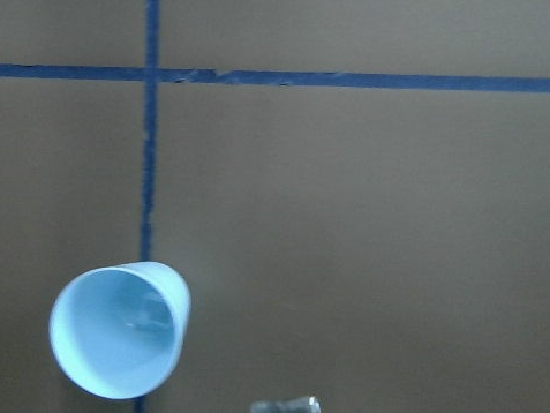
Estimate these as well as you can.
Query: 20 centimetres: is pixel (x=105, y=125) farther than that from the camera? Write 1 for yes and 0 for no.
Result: 1
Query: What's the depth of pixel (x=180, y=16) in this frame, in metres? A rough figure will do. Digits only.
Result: 0.38
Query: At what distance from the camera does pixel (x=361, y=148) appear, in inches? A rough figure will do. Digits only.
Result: 15
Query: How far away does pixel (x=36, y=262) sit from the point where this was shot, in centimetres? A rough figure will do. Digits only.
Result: 39
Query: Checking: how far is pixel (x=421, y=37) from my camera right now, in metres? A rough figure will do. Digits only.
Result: 0.37
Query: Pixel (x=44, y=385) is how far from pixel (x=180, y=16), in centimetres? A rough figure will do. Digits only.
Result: 29
